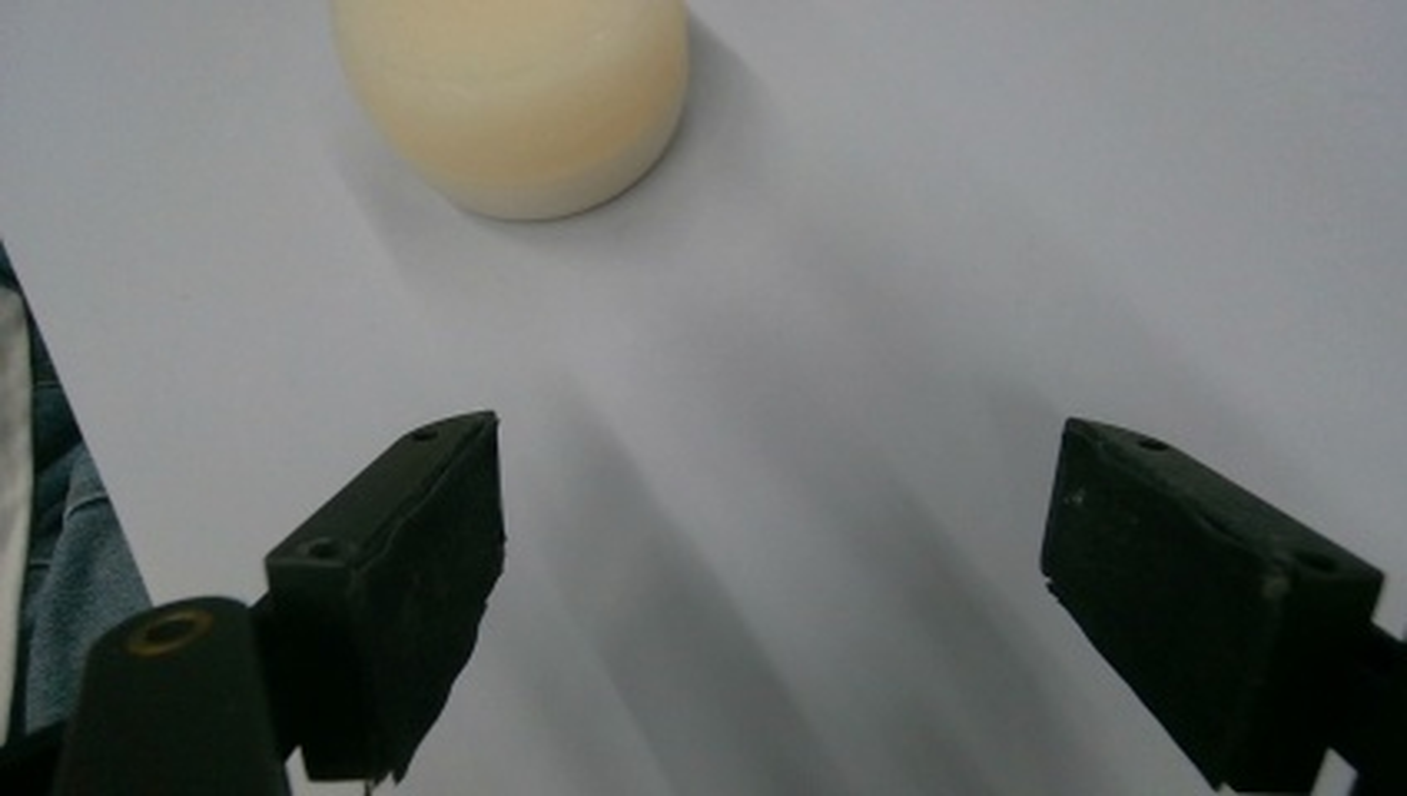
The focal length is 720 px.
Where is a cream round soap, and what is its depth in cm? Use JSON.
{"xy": [519, 91], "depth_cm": 12.2}
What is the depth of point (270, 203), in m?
0.156
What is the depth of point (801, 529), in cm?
12.4
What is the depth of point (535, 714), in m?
0.121
